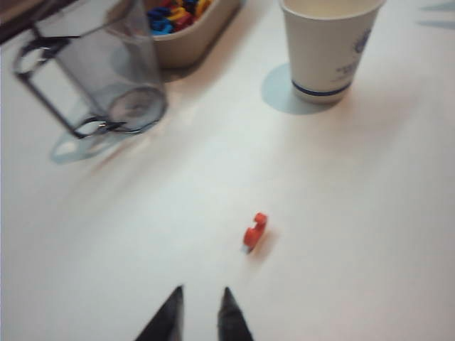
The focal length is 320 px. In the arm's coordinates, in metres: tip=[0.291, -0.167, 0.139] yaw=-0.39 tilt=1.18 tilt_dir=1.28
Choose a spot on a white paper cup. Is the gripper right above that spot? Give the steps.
White paper cup: pixel (328, 31)
Where the gripper would land: below the picture
Gap right in the picture ≈ 0.063 m
Gap up in the picture ≈ 0.181 m
Picture right, in the arm's axes = (cos(yaw), sin(yaw)) = (cos(-0.39), sin(-0.39)) = (0.925, -0.380)
Picture up, in the arm's axes = (-sin(yaw), cos(yaw)) = (0.380, 0.925)
Move = gap right × picture right + gap up × picture up = 0.063 × (0.925, -0.380) + 0.181 × (0.380, 0.925) = (0.127, 0.143) m
Target = tip + move = (0.291, -0.167) + (0.127, 0.143) = (0.418, -0.024) m
Length of the move = √(0.127² + 0.143²) = 0.191 m
Lined up (within 0.02 m)? 0.191 ≥ 0.02, so no
